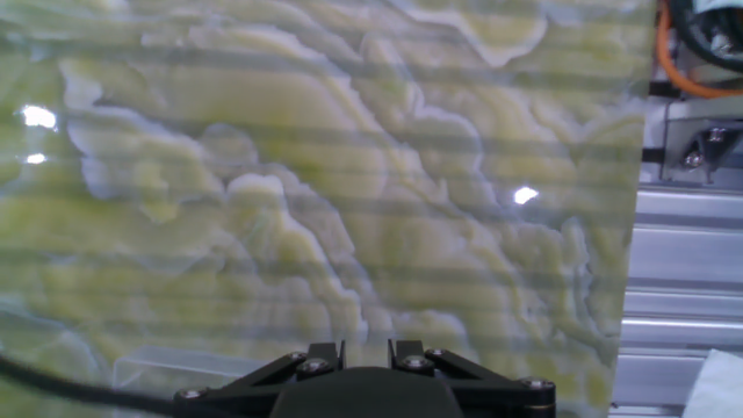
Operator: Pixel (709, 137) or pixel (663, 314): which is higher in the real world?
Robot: pixel (709, 137)
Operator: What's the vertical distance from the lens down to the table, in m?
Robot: 0.307
